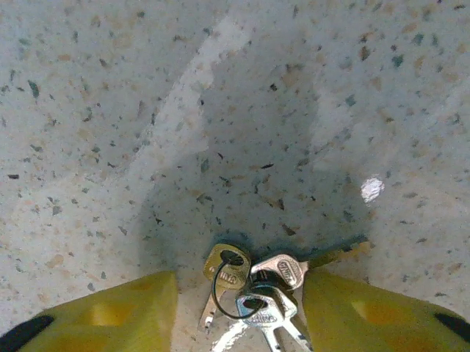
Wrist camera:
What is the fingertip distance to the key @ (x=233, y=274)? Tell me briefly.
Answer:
The key @ (x=233, y=274) lies roughly 0.6cm from the fingertips.
